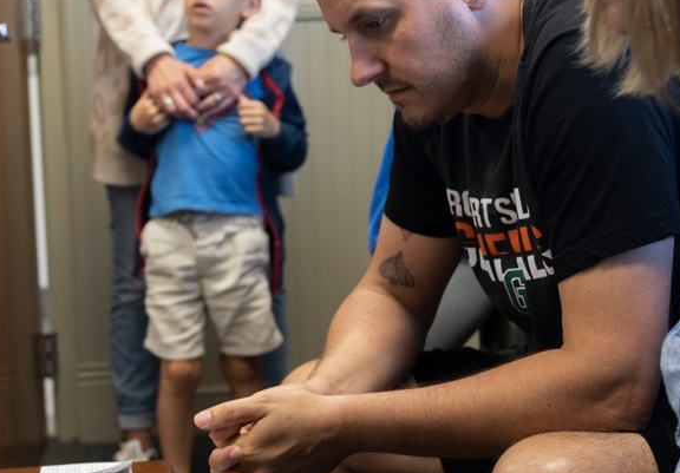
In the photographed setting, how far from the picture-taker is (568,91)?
1.12m

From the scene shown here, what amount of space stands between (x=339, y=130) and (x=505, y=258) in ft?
4.40

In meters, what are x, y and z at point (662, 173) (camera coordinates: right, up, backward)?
(0.31, 0.06, -1.09)

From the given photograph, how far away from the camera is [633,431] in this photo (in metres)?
1.12

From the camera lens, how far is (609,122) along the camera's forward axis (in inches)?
43.2

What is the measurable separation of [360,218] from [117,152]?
0.63 meters

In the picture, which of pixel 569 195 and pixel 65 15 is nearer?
pixel 569 195

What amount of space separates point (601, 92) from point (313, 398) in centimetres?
43

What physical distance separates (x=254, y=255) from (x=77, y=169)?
0.60 m

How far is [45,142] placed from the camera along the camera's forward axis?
2.51m

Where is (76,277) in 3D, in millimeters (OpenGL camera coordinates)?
(-602, -94, -2554)

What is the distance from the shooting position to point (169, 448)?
2186 millimetres

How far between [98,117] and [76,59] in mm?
244

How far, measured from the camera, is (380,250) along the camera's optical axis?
1.47m

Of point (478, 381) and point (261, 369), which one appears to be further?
point (261, 369)

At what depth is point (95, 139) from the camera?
2.30m

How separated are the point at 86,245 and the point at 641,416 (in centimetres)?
168

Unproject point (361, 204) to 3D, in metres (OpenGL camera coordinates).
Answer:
(0.05, 0.07, -2.62)

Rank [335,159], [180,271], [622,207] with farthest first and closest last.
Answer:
[335,159] → [180,271] → [622,207]

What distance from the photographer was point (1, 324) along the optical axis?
2.04m

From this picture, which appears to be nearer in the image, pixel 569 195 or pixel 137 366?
pixel 569 195

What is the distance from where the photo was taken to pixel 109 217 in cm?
253

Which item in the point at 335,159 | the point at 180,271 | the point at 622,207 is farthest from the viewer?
the point at 335,159
